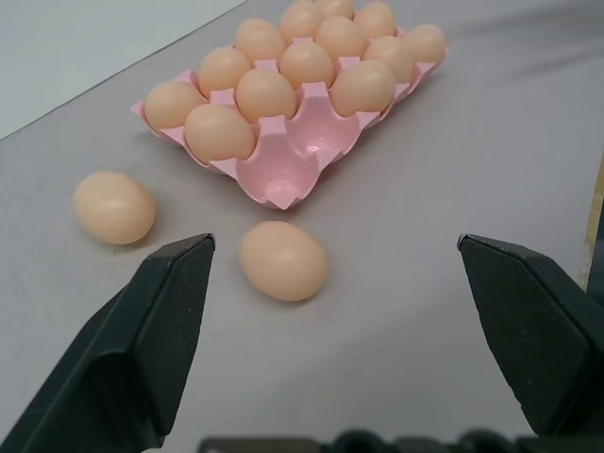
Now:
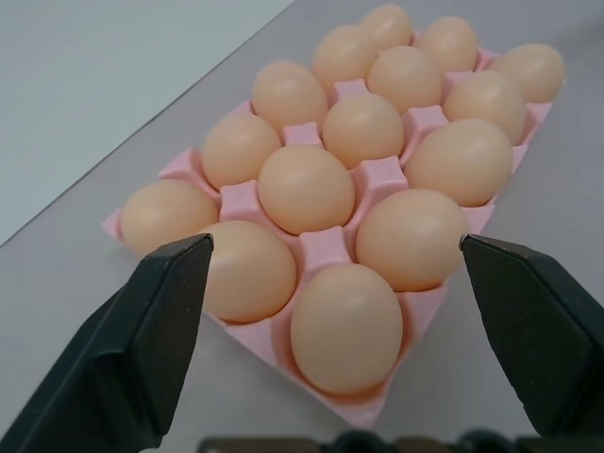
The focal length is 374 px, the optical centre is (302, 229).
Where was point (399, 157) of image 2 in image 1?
[328, 86]
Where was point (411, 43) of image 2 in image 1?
[351, 18]
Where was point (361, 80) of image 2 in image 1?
[311, 38]
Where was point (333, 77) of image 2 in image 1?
[292, 34]
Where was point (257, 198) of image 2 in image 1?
[234, 98]
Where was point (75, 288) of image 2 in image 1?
[107, 154]
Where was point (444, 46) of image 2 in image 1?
[371, 21]
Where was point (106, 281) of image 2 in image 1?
[127, 152]
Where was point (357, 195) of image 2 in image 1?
[297, 103]
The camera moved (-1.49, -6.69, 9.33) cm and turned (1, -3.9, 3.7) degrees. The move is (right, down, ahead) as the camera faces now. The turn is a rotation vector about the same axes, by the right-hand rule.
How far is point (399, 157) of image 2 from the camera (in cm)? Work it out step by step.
Match in image 1: (328, 86)
Lens distortion: small
With the camera's turn undone = (328, 86) rotated by (-1, 3.9, -3.7) degrees = (344, 90)
Parallax in y = 90 − 157 = -67 px
Pixels from centre = 90 − 229 = -139 px
Depth = (focal length × move down − pixels from centre × move ahead) / parallax = (374 × (-6.69) − (-139) × 9.33) / (-67) = (-2502.06 − (-1296.87)) / (-67) = -1205.19 / (-67) = 18.0 cm
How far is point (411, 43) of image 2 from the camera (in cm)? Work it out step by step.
Match in image 1: (351, 18)
Lens distortion: small
With the camera's turn undone = (351, 18) rotated by (-1, 3.9, -3.7) degrees = (363, 21)
Parallax in x = 363 − 411 = -48 px
Pixels from centre = 363 − 302 = 61 px
Depth = (focal length × move right − pixels from centre × move ahead) / parallax = (374 × (-1.49) − 61 × 9.33) / (-48) = (-557.26 − 569.13) / (-48) = -1126.39 / (-48) = 23.5 cm
